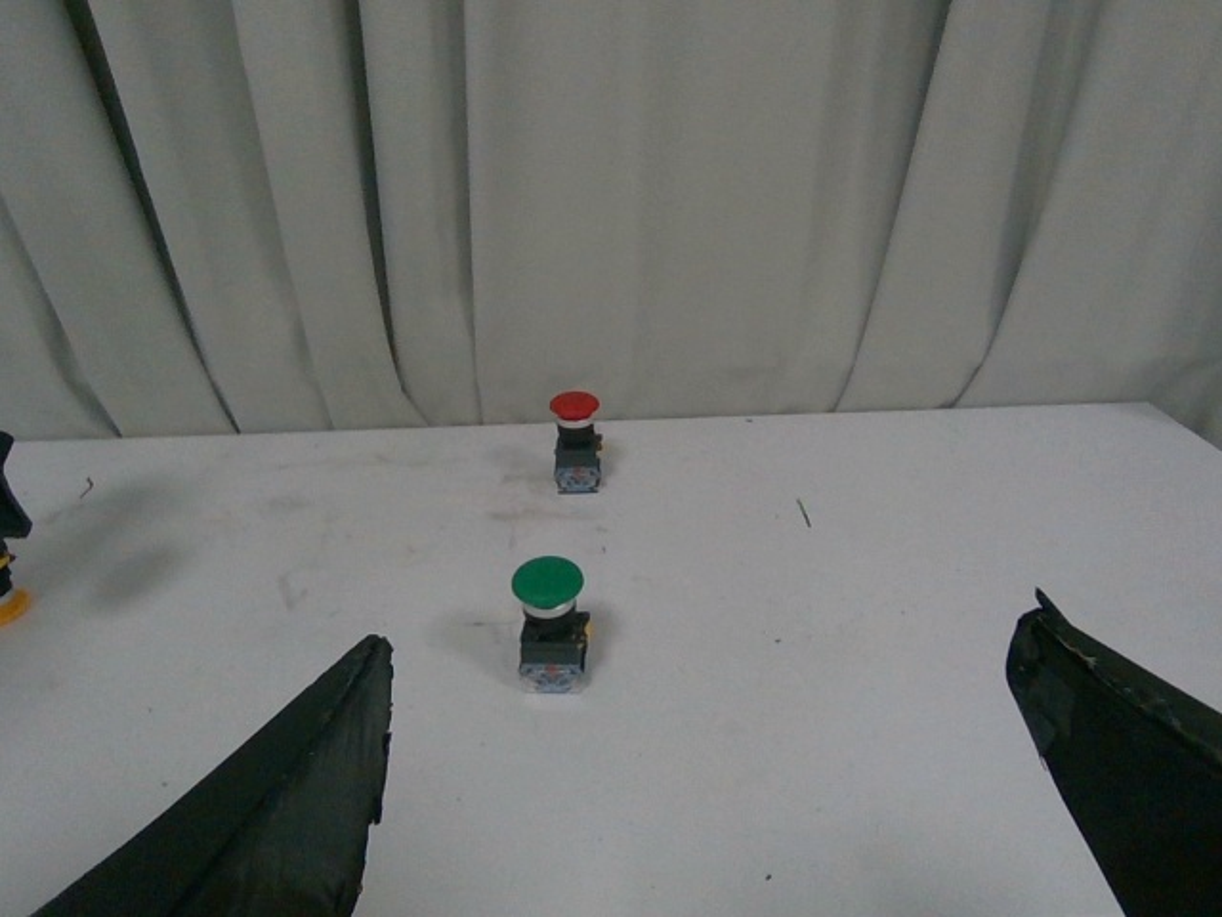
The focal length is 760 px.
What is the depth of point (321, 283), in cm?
60.1
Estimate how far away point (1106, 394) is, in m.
0.718
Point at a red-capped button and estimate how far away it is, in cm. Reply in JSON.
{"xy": [569, 405], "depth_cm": 57.8}
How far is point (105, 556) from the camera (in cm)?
54.7
